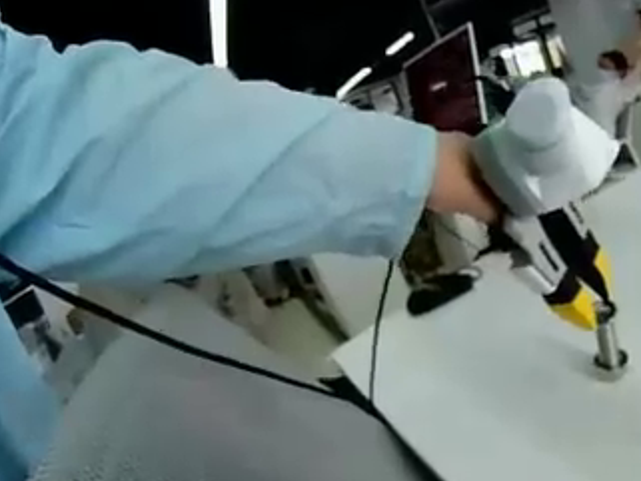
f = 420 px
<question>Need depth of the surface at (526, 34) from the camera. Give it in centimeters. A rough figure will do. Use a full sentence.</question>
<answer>In camera coordinates, the surface at (526, 34) has a depth of 451 cm.</answer>
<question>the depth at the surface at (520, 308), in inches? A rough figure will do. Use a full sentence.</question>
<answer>The depth of the surface at (520, 308) is 20 in.</answer>
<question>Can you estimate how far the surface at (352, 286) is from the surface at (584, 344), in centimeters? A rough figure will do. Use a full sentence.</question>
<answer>The real-world distance between the surface at (584, 344) and the surface at (352, 286) is approximately 220 cm.</answer>
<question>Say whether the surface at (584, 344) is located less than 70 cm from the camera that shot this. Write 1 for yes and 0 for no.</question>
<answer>1</answer>
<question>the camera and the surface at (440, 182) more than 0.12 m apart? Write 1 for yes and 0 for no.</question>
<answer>1</answer>
